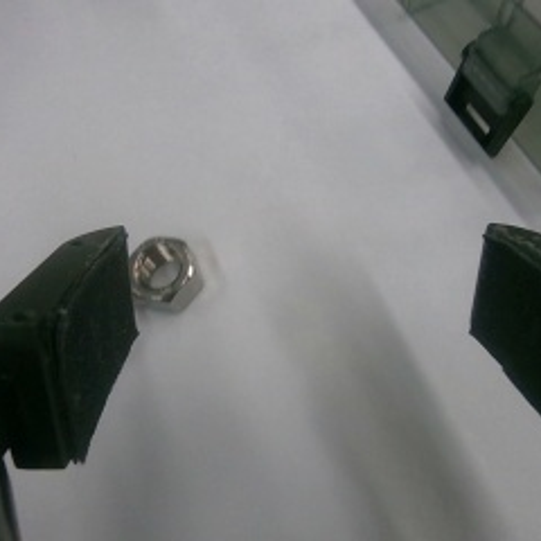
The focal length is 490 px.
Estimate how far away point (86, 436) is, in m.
0.076
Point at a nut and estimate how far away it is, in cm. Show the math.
Pixel: (165, 273)
Endpoints: (165, 237), (165, 309)
Span in pixels = 309 − 237 = 72 px
Physical span ≈ 2.2 cm
Depth = focal length × physical span ÷ span in pixels = 490 × 2.2 ÷ 72 = 15.0 cm
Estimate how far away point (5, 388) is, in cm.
6.9
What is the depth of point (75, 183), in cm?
17.9
